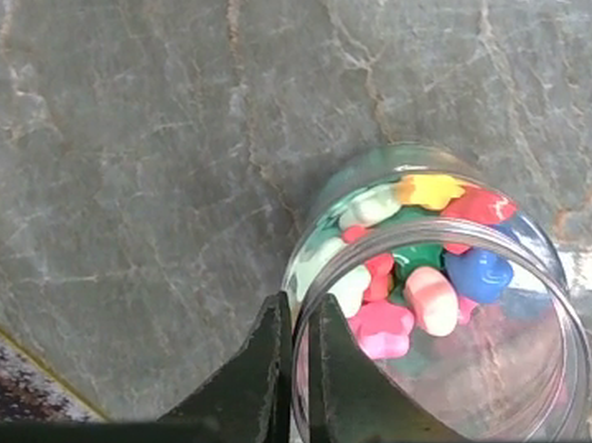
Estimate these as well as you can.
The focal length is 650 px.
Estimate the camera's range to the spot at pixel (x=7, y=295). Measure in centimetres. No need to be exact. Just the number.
27
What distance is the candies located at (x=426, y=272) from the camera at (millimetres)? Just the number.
196
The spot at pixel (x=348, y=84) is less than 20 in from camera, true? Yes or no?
Yes
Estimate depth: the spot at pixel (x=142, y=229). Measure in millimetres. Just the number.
260
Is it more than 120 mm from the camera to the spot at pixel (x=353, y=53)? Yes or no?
Yes
